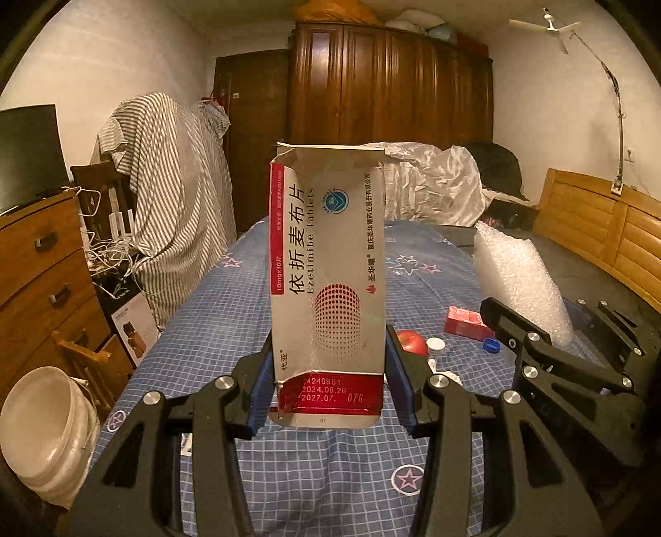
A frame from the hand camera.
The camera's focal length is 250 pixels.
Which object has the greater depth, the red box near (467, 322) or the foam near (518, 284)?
red box
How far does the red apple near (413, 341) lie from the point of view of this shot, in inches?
13.5
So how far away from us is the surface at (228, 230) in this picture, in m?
1.856
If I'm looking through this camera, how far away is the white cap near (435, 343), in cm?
40.9
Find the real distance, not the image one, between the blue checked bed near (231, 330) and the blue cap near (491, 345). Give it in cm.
47.5
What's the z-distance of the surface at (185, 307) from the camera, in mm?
455
